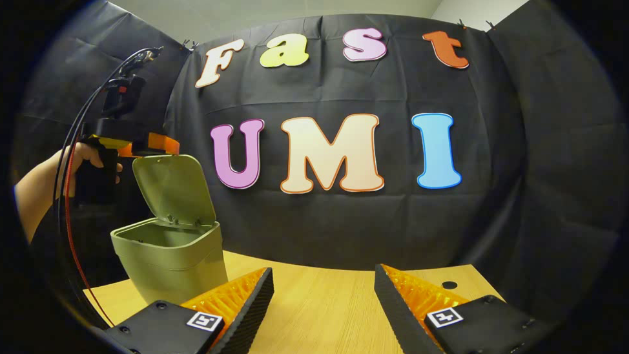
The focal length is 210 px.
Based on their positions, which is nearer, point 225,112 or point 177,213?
point 177,213

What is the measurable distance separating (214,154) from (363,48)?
87.3cm

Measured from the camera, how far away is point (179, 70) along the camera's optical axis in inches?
35.87

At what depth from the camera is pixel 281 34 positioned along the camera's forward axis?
0.82m

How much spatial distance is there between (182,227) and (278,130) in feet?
1.75

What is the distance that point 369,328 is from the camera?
1.190 feet

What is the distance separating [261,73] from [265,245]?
0.87 m

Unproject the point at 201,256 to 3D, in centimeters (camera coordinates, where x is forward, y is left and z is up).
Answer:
(30.3, 20.4, -16.1)

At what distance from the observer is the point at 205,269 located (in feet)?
1.01

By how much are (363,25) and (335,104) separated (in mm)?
561

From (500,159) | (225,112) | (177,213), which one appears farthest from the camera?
(225,112)

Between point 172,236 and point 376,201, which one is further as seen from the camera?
point 376,201

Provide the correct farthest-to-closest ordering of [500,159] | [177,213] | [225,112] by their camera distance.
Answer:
1. [225,112]
2. [500,159]
3. [177,213]

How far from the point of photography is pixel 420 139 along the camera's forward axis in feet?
2.17

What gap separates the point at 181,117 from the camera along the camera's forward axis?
91.9 centimetres

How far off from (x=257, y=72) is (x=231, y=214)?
0.75m

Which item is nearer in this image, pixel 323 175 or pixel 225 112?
pixel 323 175

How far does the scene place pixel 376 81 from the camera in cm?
71.8

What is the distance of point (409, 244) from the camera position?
663 mm

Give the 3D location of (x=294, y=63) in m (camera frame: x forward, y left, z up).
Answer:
(0.792, 0.094, 0.573)

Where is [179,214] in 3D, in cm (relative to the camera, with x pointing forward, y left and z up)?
(43.9, 34.7, -11.0)

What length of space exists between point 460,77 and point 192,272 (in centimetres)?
112.1

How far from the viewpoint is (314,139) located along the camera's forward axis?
2.485 ft
